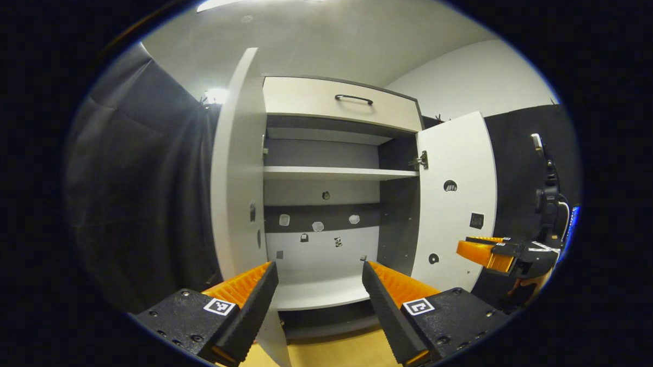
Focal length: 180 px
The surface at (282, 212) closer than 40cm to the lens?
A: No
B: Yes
A
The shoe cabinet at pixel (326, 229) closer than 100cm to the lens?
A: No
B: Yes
B
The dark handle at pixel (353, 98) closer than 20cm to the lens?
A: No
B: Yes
A
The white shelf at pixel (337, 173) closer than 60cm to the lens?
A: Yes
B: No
A
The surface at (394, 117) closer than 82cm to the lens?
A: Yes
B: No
A
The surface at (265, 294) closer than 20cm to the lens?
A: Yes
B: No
A
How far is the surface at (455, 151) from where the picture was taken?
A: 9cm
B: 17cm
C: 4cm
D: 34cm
D
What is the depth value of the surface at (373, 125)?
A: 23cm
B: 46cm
B
